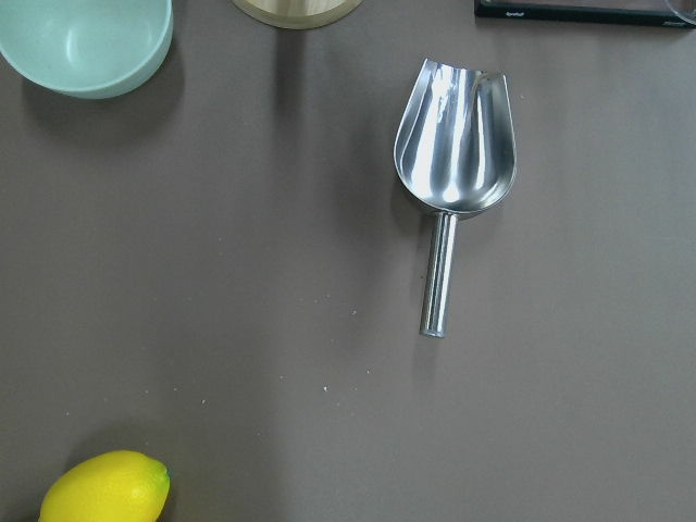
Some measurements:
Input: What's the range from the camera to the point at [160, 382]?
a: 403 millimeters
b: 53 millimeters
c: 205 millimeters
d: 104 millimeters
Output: a
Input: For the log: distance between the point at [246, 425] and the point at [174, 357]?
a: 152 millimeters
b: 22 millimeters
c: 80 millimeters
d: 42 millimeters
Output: c
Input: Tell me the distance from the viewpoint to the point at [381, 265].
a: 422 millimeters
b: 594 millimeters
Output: a
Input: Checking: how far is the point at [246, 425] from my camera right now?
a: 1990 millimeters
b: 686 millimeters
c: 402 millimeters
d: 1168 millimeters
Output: c
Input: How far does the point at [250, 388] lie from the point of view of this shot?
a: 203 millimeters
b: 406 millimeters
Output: b
